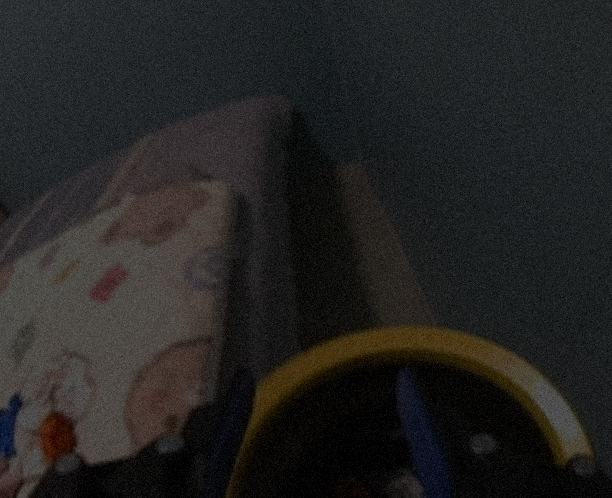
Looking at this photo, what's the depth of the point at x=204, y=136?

114.8cm

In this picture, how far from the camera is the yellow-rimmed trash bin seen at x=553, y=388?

19.3cm

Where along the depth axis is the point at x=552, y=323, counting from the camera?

30.8cm

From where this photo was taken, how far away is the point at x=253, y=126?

111.7cm

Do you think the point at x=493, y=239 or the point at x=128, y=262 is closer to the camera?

the point at x=493, y=239

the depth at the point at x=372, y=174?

144.3cm

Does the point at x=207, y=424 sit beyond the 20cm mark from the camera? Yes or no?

no

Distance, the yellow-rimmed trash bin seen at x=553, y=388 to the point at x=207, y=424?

23.2cm

